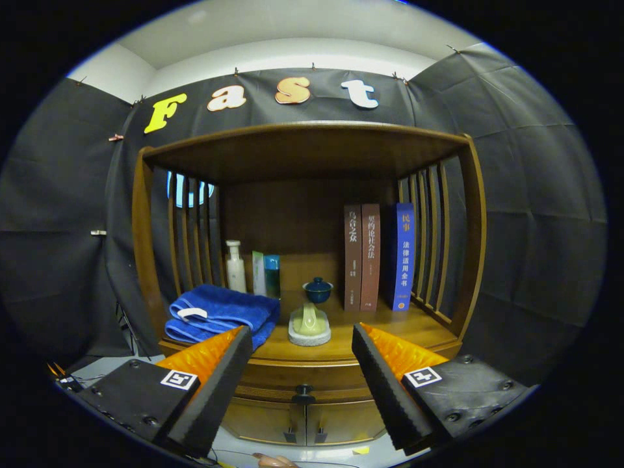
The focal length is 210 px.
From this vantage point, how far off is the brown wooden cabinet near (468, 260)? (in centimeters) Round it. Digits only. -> 27
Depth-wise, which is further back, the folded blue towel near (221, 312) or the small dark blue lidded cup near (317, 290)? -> small dark blue lidded cup
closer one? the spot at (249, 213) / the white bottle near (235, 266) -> white bottle near (235, 266)
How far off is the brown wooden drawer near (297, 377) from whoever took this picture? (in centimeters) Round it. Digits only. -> 25
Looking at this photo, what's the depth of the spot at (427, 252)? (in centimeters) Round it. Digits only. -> 45
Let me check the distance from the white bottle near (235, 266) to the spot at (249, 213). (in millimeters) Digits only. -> 200
